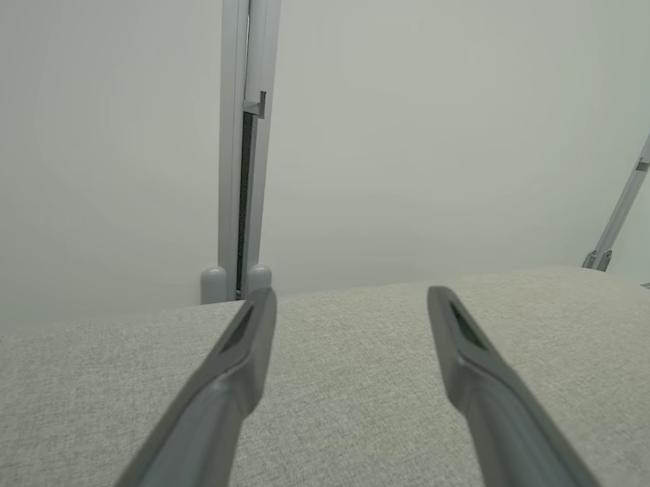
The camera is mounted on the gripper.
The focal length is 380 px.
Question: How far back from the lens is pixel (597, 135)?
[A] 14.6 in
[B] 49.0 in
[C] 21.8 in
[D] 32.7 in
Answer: [D] 32.7 in

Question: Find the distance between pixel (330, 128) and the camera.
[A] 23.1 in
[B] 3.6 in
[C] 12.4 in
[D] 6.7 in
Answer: [A] 23.1 in

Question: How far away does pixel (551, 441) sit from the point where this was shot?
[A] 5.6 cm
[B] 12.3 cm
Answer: [A] 5.6 cm

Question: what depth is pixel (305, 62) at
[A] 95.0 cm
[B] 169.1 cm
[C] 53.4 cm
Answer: [C] 53.4 cm

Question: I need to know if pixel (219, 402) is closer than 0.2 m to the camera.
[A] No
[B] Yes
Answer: [B] Yes

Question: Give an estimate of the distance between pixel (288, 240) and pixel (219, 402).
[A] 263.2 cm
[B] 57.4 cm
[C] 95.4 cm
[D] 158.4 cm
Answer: [B] 57.4 cm

